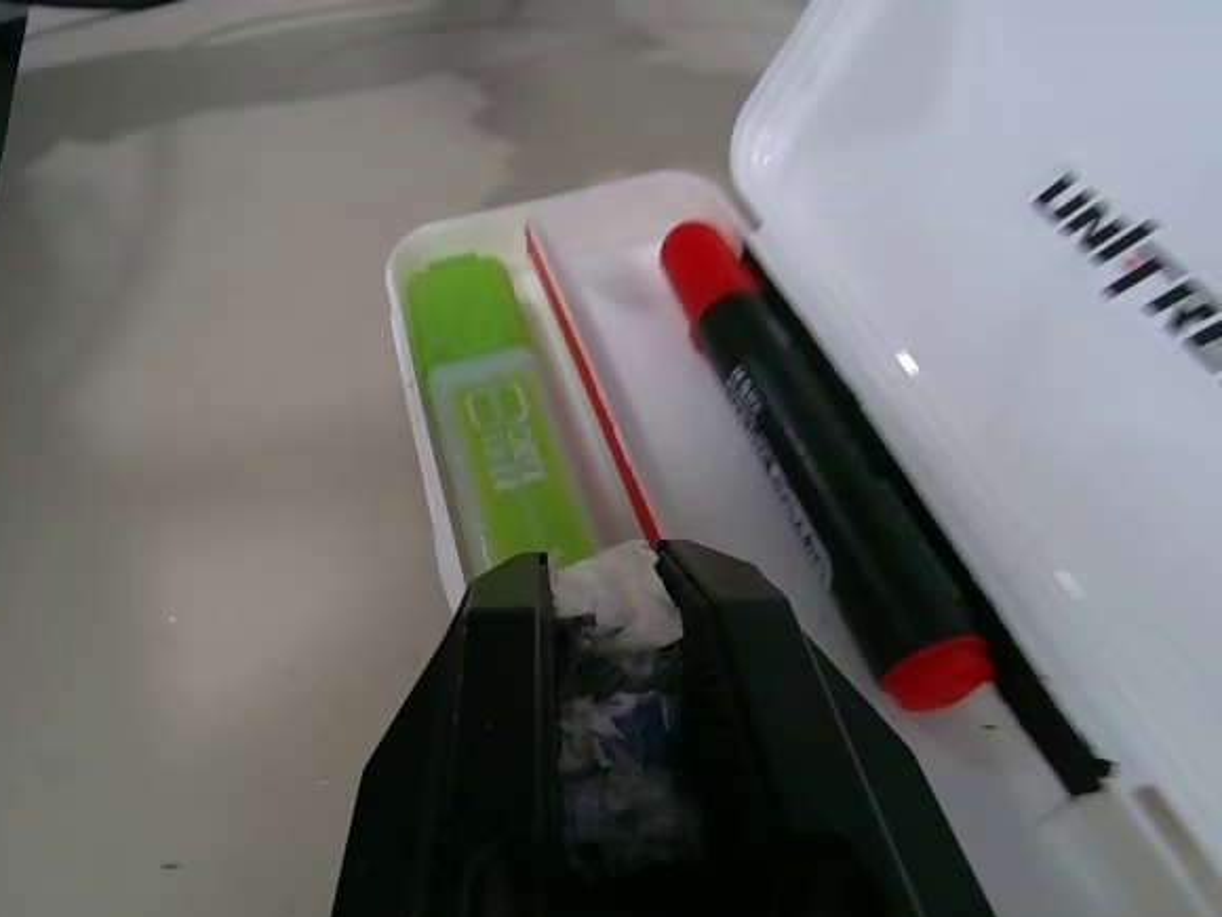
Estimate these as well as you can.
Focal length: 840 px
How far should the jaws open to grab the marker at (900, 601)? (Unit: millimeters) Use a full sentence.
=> The marker at (900, 601) measures 17 millimeters across.
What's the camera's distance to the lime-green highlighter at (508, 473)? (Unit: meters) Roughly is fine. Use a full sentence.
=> The lime-green highlighter at (508, 473) lies at roughly 0.17 meters from the camera.
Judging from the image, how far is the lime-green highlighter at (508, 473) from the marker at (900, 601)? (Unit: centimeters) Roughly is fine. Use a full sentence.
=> The lime-green highlighter at (508, 473) and the marker at (900, 601) are 8 centimeters apart.
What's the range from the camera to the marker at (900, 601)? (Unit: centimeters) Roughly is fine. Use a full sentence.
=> Measured from the camera, the marker at (900, 601) is 14 centimeters away.
